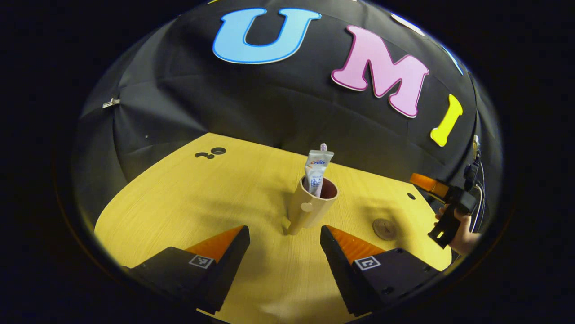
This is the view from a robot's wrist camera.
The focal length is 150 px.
**Estimate the distance between the camera and the spot at [188, 209].**
It's roughly 0.221m from the lens.

**How much distance separates the camera from the spot at [325, 193]?**
About 0.286m.

**Find the depth of the spot at [271, 261].**
That's 0.184m.

**does the camera sit more than 0.3m from the spot at [271, 123]**
Yep.

**Which of these is closer to the viewer: the spot at [245, 258] or the spot at [234, 217]?**
The spot at [245, 258] is closer.

**Has the spot at [193, 88] got more than 0.26m of space between it and the camera?**
Yep.

**Based on this photo, what's the distance between the spot at [271, 123] and the spot at [188, 209]?**
That's roughly 0.391m.

**Calculate the distance from the spot at [325, 193] to the spot at [234, 217].**
Close to 0.190m.

